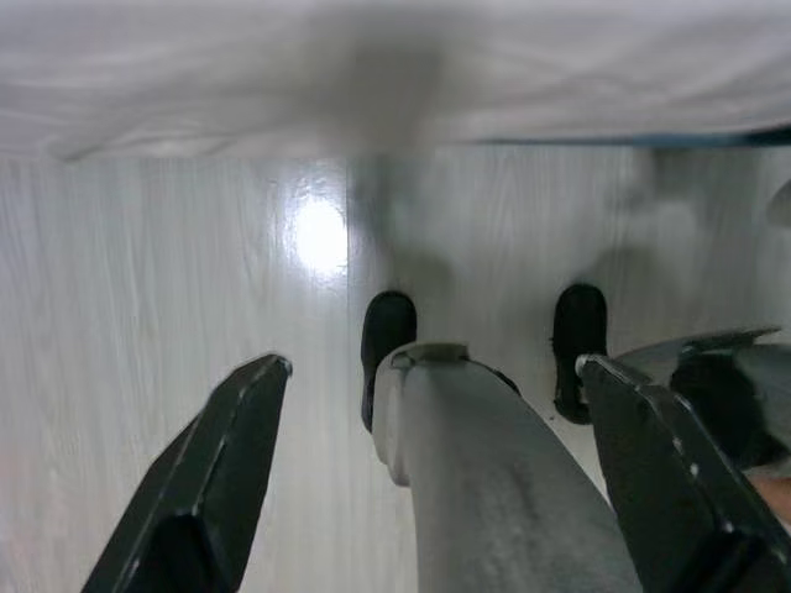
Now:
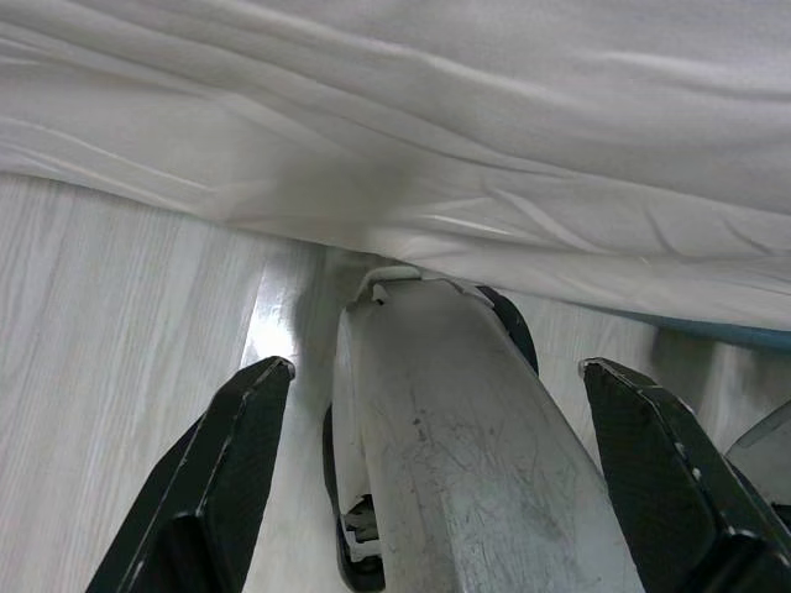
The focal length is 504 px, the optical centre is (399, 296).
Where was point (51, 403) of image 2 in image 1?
[39, 317]
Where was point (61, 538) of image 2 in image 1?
[83, 408]
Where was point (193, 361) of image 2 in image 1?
[135, 265]
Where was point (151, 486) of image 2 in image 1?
on the gripper
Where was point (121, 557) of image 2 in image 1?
on the gripper
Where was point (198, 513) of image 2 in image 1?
on the gripper
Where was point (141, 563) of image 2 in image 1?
on the gripper
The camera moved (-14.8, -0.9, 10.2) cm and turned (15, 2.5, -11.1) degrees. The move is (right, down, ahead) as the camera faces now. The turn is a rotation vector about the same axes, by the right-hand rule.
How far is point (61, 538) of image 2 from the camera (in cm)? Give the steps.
Match in image 1: (83, 408)
Lens distortion: small
Without the rotation = (83, 408) rotated by (-15, -2.5, 11.1) degrees = (-8, 488)
Disparity in x = -8 - 61 = -69 px
Pixels from centre = -8 - 399 = -407 px
Depth = (focal length * move right - pixels from centre * move ahead) / disparity = (504 * (-14.8) - (-407) * 10.2) / (-69) = (-7459.2 - (-4151.4)) / (-69) = -3307.8 / (-69) = 47.9 cm
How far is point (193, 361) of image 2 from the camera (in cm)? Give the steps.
Match in image 1: (135, 265)
Lens distortion: small
Without the rotation = (135, 265) rotated by (-15, -2.5, 11.1) degrees = (103, 344)
Disparity in x = 103 - 193 = -90 px
Pixels from centre = 103 - 399 = -296 px
Depth = (focal length * move right - pixels from centre * move ahead) / disparity = (504 * (-14.8) - (-296) * 10.2) / (-90) = (-7459.2 - (-3019.2)) / (-90) = -4440 / (-90) = 49.3 cm
